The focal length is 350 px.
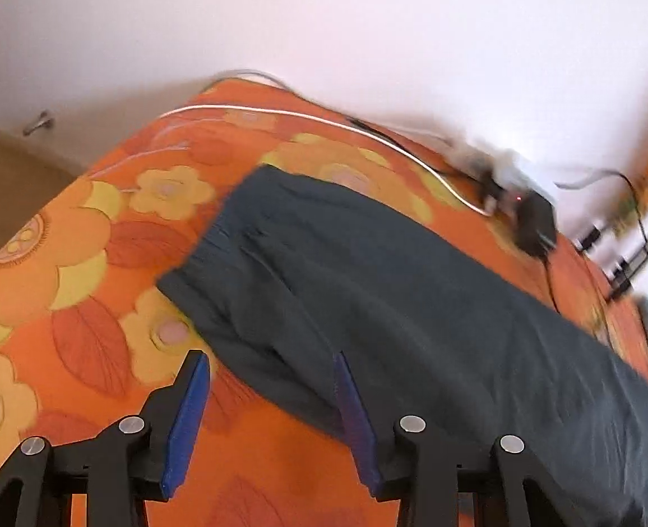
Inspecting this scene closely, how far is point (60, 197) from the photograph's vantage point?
0.677ft

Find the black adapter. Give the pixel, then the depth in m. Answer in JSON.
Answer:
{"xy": [533, 223], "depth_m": 0.338}

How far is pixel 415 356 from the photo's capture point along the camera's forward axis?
0.204 m

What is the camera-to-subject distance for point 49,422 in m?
0.119

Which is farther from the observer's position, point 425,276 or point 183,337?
point 425,276

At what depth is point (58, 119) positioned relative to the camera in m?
0.548

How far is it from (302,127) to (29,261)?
1.011 ft

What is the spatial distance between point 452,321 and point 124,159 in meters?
0.299

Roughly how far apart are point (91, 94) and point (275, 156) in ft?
1.589

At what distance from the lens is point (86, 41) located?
16.23 inches

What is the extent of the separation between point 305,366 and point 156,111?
20.72 inches

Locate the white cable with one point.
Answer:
(369, 135)

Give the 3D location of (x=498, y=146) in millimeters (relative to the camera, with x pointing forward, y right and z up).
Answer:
(410, 243, 156)

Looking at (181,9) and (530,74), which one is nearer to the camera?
(530,74)

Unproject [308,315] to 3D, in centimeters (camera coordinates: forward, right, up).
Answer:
(20.3, -0.9, -3.1)

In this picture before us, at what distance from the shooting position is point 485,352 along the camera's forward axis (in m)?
0.236

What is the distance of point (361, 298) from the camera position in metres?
0.227

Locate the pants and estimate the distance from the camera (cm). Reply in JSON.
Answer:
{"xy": [419, 301], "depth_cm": 24.3}

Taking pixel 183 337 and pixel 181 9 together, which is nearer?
pixel 183 337

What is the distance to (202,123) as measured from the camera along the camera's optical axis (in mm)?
322
